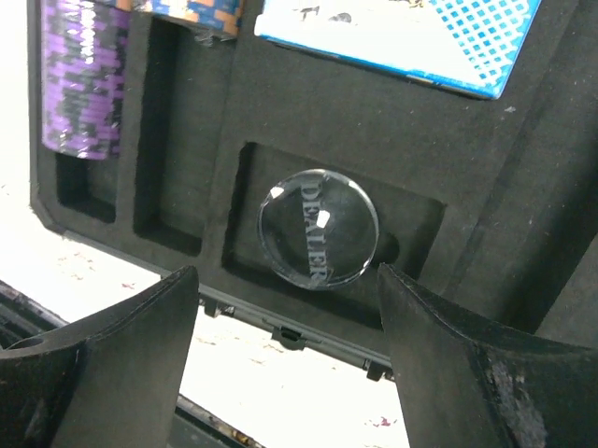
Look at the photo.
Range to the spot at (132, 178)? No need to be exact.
Approx. 18 centimetres.
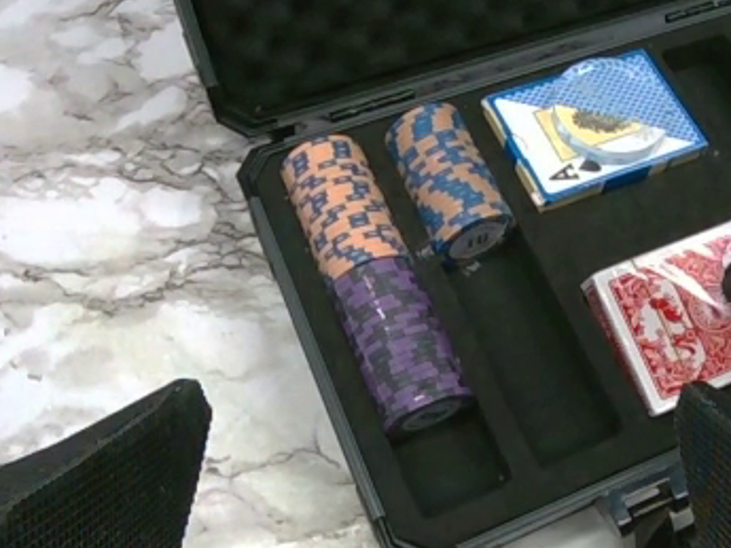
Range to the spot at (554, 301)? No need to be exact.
Approx. 36 centimetres.
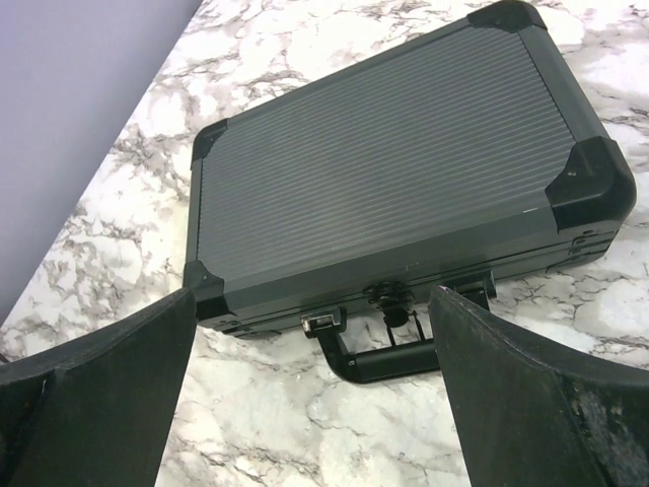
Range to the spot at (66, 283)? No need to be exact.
Approx. 56 centimetres.
